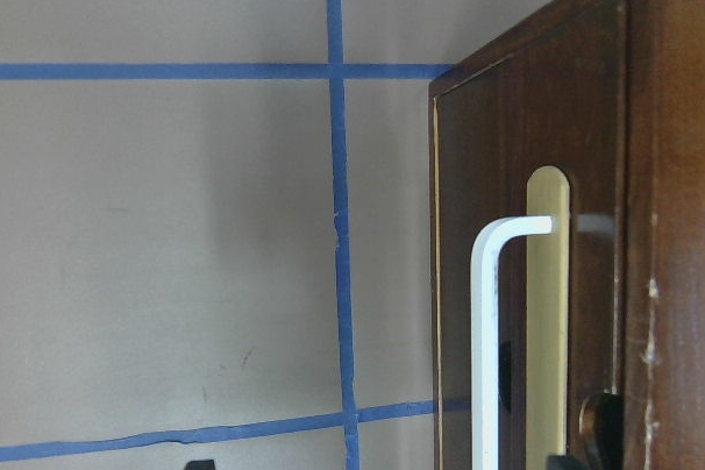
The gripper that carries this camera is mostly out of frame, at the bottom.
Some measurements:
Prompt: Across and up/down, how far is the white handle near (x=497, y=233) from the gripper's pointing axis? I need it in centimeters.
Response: Right 5.4 cm, up 6.7 cm.

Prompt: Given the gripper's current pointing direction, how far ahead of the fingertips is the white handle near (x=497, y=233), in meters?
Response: 0.072 m.

